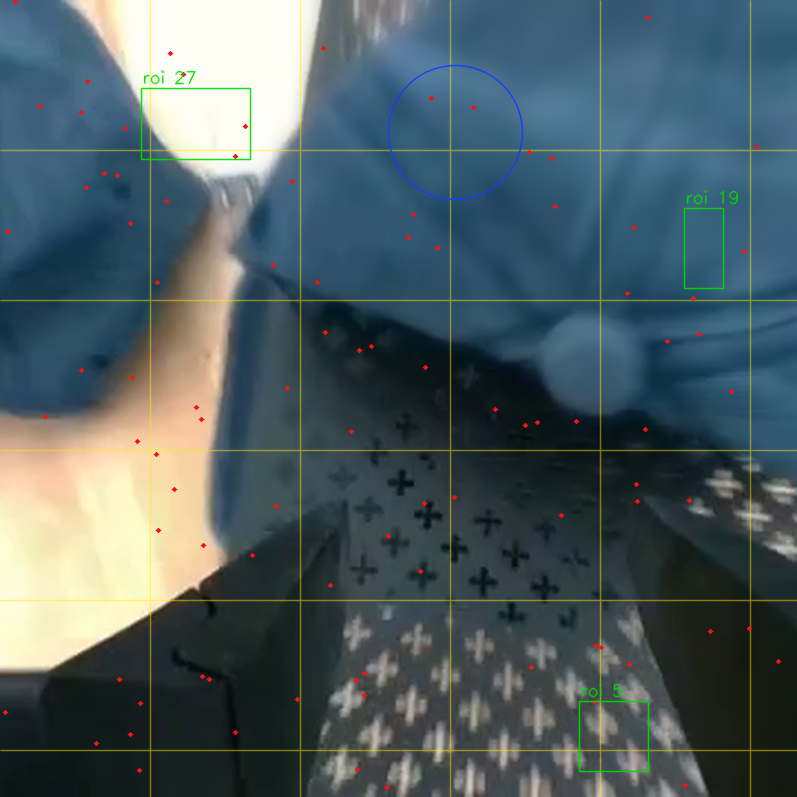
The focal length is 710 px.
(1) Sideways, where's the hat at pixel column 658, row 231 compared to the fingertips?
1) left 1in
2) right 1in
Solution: 2
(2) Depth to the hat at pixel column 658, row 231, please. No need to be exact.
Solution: 4in.
